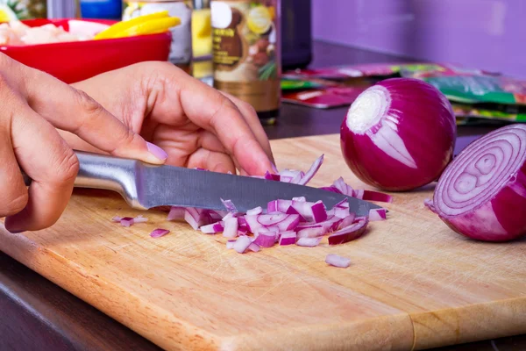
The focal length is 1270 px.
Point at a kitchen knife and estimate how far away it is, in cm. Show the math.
Position in the image: (192, 185)
Opposite edges: (24, 175), (379, 206)
Span in the image = √((379 − 24)² + (206 − 175)²) = 356 px
Physical span ≈ 21.0 cm
Depth = focal length × physical span ÷ span in the image = 1270 × 21.0 ÷ 356 = 74.9 cm
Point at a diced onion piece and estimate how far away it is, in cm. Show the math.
Position in the image: (348, 232)
Opposite edges: (329, 242), (367, 222)
Span in the image = √((367 − 329)² + (242 − 222)²) = 43 px
Physical span ≈ 2.5 cm
Depth = focal length × physical span ÷ span in the image = 1270 × 2.5 ÷ 43 = 73.8 cm
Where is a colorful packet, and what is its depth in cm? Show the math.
Position in the image: (324, 96)
Opposite edges: (281, 100), (366, 88)
Span in the image = √((366 − 281)² + (100 − 88)²) = 86 px
Physical span ≈ 7.7 cm
Depth = focal length × physical span ÷ span in the image = 1270 × 7.7 ÷ 86 = 113.7 cm
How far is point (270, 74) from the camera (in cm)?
103.1
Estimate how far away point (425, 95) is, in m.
0.802
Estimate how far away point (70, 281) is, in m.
0.683
